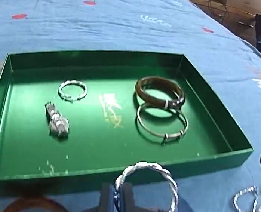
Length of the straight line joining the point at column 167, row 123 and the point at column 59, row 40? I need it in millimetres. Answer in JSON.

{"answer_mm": 287}

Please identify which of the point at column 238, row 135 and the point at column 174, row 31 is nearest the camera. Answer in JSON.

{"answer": "point at column 238, row 135"}

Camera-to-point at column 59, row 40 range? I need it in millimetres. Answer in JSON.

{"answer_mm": 442}

